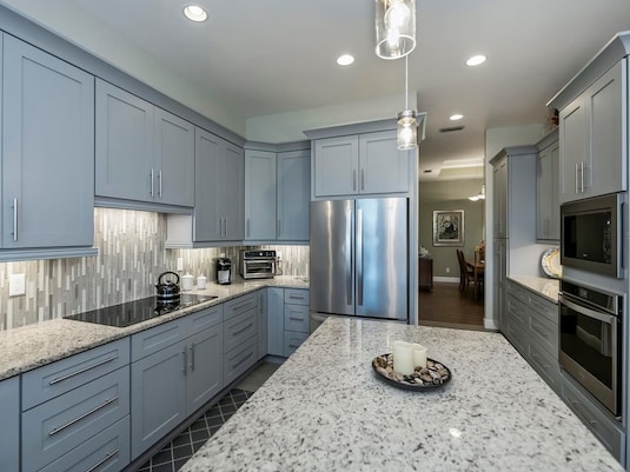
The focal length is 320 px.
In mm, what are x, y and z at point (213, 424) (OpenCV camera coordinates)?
(-811, 1493, 2448)

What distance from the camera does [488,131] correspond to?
5.05 m

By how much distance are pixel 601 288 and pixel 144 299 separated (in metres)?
3.19

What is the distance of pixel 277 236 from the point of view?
12.4 ft

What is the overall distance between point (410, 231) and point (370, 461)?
2.40 meters

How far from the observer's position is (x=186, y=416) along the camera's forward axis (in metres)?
2.30

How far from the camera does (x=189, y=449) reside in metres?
2.15

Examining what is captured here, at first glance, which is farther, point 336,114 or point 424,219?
point 424,219

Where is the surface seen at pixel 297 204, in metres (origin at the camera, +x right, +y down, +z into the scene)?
(-0.22, -0.38, 3.72)

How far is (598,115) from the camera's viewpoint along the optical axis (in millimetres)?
2022

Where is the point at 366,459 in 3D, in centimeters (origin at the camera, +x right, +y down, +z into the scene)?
(12, 53, 77)

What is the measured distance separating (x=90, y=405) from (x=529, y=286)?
3.99 m

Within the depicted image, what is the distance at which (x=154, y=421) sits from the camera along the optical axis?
200cm

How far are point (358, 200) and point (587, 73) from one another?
5.63ft

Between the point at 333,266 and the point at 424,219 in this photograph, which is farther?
the point at 424,219

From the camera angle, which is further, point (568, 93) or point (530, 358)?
point (530, 358)

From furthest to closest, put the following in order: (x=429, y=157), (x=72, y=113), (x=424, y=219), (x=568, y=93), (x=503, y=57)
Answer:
(x=424, y=219)
(x=429, y=157)
(x=503, y=57)
(x=568, y=93)
(x=72, y=113)

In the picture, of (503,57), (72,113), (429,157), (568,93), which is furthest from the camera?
(429,157)

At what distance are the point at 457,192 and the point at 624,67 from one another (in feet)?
26.2

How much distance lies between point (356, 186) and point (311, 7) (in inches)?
59.9

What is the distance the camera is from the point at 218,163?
125 inches

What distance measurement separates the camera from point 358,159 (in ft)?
10.3

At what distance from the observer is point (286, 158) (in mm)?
3758
